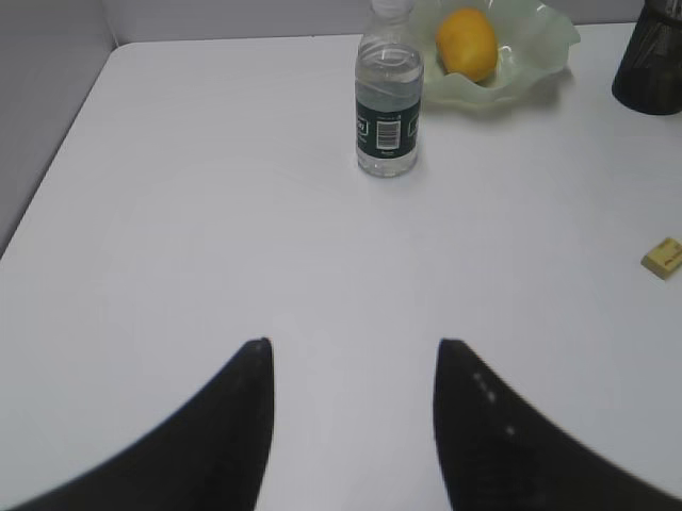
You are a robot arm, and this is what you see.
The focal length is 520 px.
[INFO] the spot at [38, 291] z distance from camera: 16.9 in.
[INFO] the spot at [533, 279] z distance from camera: 16.4 in.
[INFO] the spot at [360, 200] z distance from camera: 19.1 in.
[INFO] the spot at [351, 164] z distance from camera: 20.5 in.
[INFO] the spot at [544, 472] z distance from camera: 2.7 in.
[INFO] the spot at [598, 160] z distance from camera: 20.0 in.
